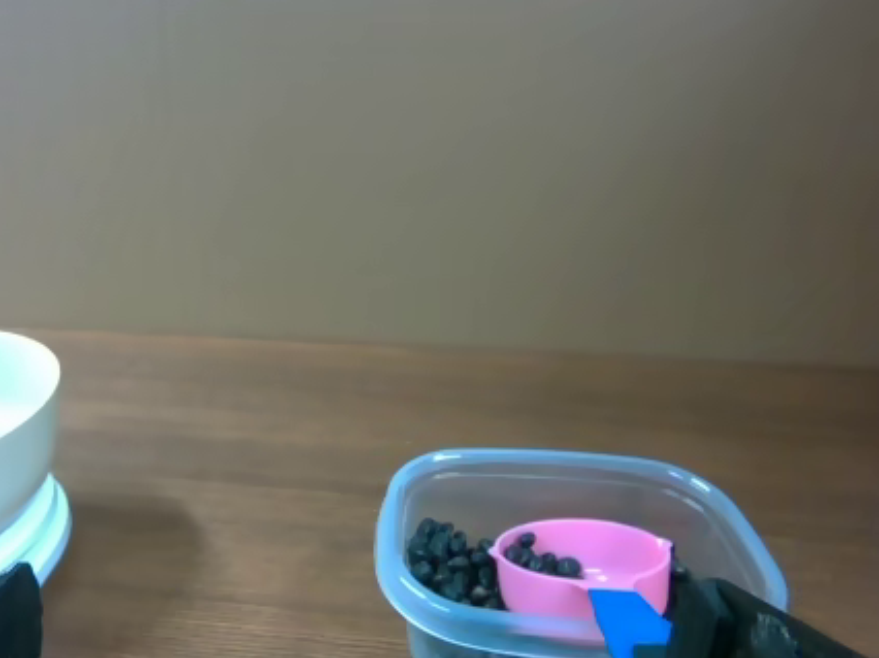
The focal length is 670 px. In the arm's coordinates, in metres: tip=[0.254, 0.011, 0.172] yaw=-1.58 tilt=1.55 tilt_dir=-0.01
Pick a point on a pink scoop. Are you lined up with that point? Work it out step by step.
Pink scoop: pixel (624, 553)
Spot straight below the gripper: below the picture
Offset right in the picture ≈ 0.122 m
Offset up in the picture ≈ 0.173 m
Picture right, in the arm's axes = (cos(yaw), sin(yaw)) = (cos(-1.58), sin(-1.58)) = (-0.009, -1.000)
Picture up, in the arm's axes = (-sin(yaw), cos(yaw)) = (1.000, -0.009)
Move = offset right × picture right + offset up × picture up = 0.122 × (-0.009, -1.000) + 0.173 × (1.000, -0.009) = (0.172, -0.124) m
Target = tip + move = (0.254, 0.011) + (0.172, -0.124) = (0.426, -0.113) m
Distance to move = √(0.172² + (-0.124)²) = 0.212 m
Lined up (within 0.02 m)? 0.212 ≥ 0.02, so no
